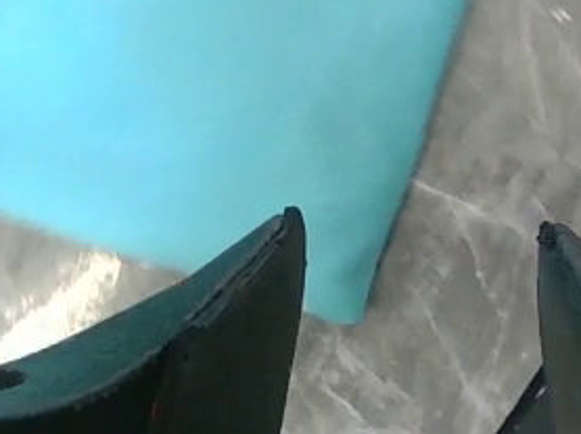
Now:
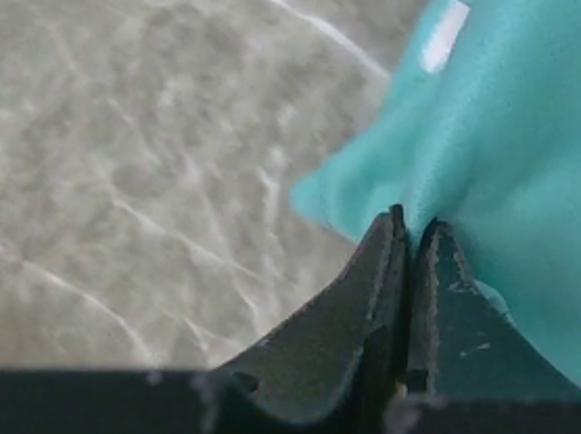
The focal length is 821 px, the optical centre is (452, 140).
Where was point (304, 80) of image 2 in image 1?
out of view
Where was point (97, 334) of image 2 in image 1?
out of view
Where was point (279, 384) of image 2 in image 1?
on the gripper
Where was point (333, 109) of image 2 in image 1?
out of view
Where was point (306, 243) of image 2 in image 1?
out of view
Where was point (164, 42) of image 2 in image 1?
out of view
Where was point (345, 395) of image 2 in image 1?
on the gripper
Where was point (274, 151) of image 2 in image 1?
out of view
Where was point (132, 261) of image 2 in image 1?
out of view
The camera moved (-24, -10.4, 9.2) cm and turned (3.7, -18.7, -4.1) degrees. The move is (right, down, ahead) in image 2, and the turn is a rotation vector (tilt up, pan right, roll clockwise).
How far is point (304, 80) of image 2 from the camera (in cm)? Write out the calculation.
Match in image 1: out of view, so can't triangulate
Depth by eye ≈ 28.7 cm
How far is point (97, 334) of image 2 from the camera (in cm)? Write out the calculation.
Match in image 1: out of view, so can't triangulate
Depth by eye ≈ 27.4 cm
